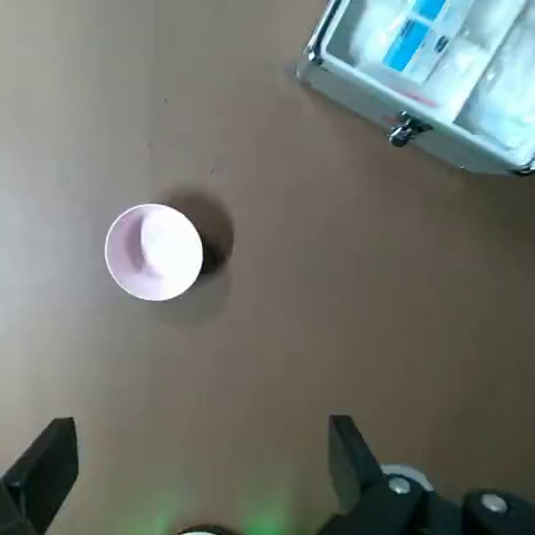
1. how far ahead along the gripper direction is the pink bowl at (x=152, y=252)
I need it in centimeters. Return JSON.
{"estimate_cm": 41.5}
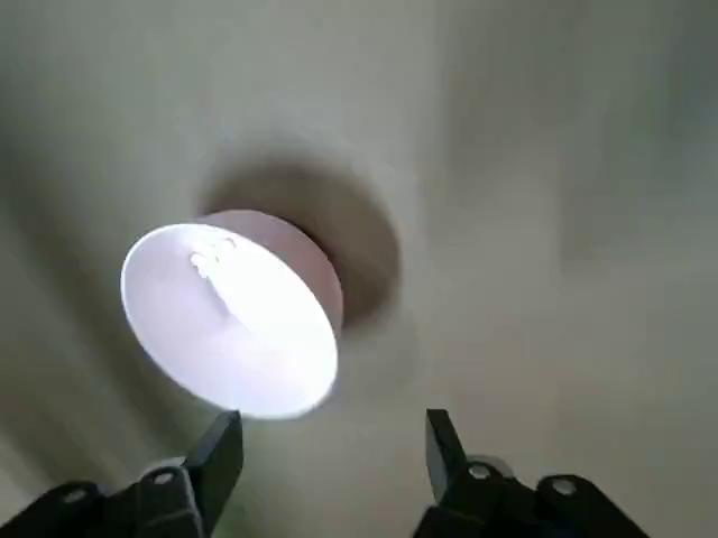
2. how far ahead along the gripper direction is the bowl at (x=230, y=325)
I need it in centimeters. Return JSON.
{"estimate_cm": 10.5}
